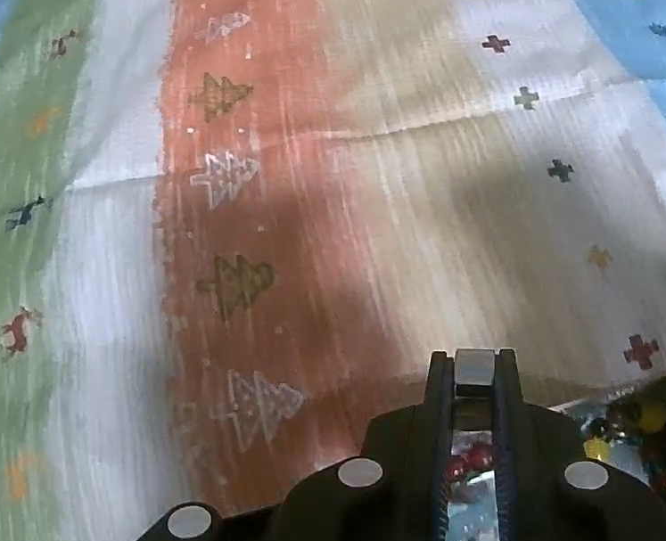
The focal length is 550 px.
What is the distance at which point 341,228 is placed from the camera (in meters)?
0.29

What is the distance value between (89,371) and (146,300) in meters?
0.05

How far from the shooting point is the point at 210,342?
10.47 inches

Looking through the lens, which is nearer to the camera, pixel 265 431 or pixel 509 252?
pixel 265 431

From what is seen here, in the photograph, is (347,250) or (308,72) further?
(308,72)

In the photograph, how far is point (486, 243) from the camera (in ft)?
0.92

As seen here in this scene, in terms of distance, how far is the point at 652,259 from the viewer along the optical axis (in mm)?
263

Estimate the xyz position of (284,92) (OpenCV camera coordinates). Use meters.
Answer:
(-0.034, -0.113, 0.340)

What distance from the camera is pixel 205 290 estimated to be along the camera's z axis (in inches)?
11.00

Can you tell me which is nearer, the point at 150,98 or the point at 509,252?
the point at 509,252

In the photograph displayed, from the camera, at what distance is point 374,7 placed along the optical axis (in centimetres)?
37.2

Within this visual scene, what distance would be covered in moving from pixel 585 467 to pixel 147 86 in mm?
358

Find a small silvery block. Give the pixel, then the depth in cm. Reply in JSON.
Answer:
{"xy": [472, 369], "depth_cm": 11.8}

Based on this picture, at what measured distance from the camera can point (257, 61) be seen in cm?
35.4

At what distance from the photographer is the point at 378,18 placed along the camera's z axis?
14.43 inches

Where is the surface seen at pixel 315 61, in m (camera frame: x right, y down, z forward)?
(-0.016, -0.138, 0.351)

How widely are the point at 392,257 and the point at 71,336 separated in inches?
7.15

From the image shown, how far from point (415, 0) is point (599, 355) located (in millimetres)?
286
